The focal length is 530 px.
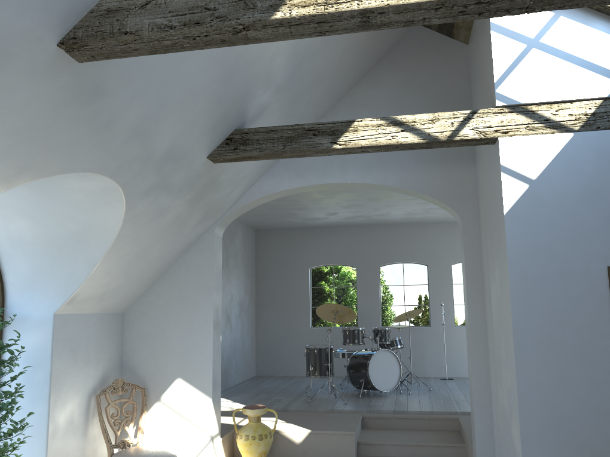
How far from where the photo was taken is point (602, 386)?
3.66 meters

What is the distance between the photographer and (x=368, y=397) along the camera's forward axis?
781 cm

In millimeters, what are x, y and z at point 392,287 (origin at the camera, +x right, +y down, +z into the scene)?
(1714, 1155, 10445)

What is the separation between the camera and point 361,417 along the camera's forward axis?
6.61 m

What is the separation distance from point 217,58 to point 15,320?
118 inches

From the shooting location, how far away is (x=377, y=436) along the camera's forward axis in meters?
6.23

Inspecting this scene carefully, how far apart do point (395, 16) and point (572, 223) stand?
2.34 metres

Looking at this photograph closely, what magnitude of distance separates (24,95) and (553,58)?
11.9 feet

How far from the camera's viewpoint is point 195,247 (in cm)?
572

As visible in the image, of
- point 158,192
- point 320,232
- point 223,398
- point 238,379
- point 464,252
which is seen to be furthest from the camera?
point 320,232

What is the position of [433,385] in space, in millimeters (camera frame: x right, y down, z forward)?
(2150, 2636, 8887)

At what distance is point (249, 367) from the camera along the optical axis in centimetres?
1018

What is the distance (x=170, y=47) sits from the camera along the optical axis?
2.59m

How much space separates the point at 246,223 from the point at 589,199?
7.00 meters

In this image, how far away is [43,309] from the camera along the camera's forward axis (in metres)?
4.65

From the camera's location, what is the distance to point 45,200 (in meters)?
4.11

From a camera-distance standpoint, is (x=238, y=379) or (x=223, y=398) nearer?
(x=223, y=398)

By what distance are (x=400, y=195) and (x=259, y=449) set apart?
404 centimetres

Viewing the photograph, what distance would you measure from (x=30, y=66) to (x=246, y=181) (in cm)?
303

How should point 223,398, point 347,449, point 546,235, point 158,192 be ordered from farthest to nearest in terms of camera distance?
point 223,398, point 347,449, point 158,192, point 546,235

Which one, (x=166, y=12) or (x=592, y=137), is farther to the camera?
(x=592, y=137)

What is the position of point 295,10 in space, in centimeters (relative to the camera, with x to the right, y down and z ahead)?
(-4, -96, 234)

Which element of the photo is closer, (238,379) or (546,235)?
(546,235)
